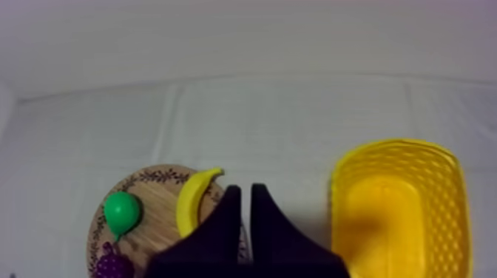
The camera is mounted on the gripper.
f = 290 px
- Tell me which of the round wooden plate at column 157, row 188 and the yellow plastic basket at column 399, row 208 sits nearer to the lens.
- the yellow plastic basket
